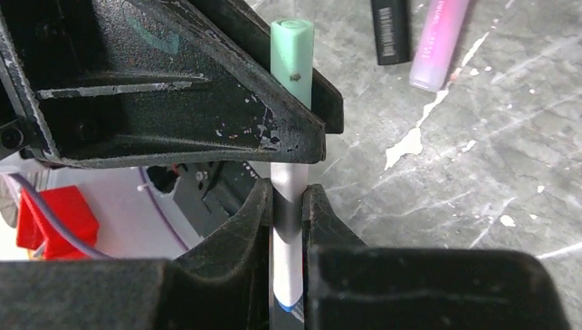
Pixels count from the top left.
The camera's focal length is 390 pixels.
Between the spot at pixel (x=73, y=159) and the spot at pixel (x=347, y=90), the nearer to the camera turns out to be the spot at pixel (x=73, y=159).
The real-world distance between the spot at pixel (x=500, y=219) and the spot at pixel (x=290, y=101) is approximately 7.9 inches.
Seen from the camera, the spot at pixel (x=355, y=177) lies further off than the spot at pixel (x=290, y=101) by about 8.2 inches.
As the crow flies, the spot at pixel (x=462, y=3) to the spot at pixel (x=355, y=177) is 5.8 inches.
